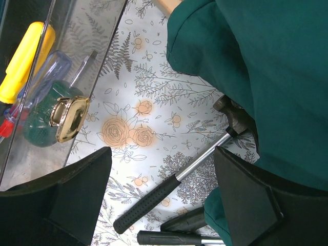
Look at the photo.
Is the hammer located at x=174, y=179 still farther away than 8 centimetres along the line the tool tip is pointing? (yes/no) no
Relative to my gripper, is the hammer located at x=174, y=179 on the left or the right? right
